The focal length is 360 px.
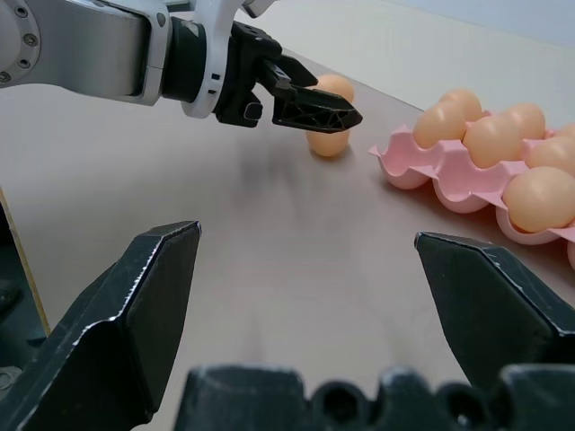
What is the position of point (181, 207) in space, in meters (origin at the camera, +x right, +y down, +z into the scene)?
(-0.073, -0.005, 0.258)

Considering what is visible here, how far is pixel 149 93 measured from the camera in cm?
21.5

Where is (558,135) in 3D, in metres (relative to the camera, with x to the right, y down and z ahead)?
(0.212, -0.062, 0.270)

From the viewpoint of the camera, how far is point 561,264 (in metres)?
0.225

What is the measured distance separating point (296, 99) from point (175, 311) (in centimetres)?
18.1

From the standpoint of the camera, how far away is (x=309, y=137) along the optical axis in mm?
303

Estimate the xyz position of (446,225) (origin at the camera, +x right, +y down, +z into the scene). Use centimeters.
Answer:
(11.6, 0.7, 24.9)

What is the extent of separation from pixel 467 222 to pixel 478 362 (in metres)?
0.201

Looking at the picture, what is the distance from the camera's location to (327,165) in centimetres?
30.5

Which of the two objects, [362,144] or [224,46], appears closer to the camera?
[224,46]

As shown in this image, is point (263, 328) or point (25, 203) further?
point (25, 203)

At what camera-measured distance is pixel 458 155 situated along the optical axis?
26.2 cm

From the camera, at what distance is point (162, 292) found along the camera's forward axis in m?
0.071

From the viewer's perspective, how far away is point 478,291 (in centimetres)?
7.5

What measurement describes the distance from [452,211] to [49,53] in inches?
10.69

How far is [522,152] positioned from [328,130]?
145mm

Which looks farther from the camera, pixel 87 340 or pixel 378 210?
pixel 378 210

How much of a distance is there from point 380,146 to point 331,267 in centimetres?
15.7

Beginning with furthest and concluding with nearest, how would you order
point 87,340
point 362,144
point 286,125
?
1. point 362,144
2. point 286,125
3. point 87,340

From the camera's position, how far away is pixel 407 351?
0.178 m

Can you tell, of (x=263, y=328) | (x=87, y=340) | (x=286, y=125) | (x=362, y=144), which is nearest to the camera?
(x=87, y=340)

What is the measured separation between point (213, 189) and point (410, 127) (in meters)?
0.209

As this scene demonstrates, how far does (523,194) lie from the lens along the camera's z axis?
216mm
